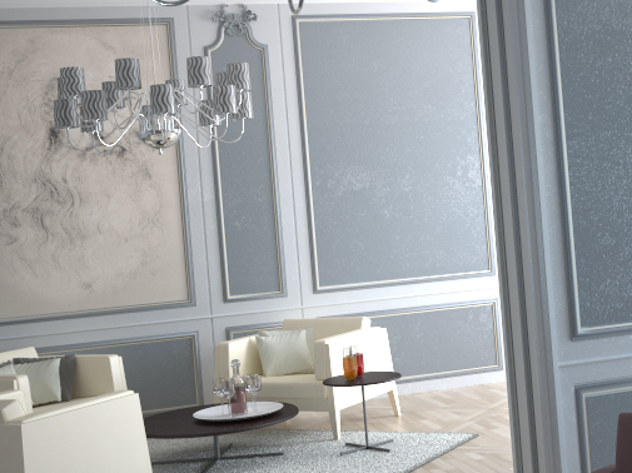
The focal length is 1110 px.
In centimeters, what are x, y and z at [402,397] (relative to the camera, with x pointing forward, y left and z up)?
(742, -58, -107)

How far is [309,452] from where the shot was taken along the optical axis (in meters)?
5.92

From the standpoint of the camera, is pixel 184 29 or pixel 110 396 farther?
pixel 184 29

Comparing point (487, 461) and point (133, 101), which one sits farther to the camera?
point (133, 101)

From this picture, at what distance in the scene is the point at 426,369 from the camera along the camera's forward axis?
297 inches

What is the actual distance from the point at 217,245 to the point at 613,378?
12.4 feet

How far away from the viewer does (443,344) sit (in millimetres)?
7570

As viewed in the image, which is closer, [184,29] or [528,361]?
[528,361]

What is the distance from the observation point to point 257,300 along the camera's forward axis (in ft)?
23.9

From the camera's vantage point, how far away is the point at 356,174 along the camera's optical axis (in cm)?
744

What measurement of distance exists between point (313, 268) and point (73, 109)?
2.23 meters

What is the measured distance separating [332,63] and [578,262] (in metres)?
3.85

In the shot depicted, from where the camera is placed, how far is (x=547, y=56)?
3831mm

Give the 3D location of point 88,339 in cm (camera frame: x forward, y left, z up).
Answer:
(708, 139, -63)

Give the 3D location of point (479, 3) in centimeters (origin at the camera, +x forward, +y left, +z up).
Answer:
(404, -60, 86)

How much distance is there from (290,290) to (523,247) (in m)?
3.61

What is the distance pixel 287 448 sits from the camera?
608 cm

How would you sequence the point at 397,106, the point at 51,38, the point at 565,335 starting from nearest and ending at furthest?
the point at 565,335 → the point at 51,38 → the point at 397,106

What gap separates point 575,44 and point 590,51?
6 cm

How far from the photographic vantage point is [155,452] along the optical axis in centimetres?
635

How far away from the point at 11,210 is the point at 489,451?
10.8 ft

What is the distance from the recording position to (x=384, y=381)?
5.68 metres

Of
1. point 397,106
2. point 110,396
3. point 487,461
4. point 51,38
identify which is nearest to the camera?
point 110,396
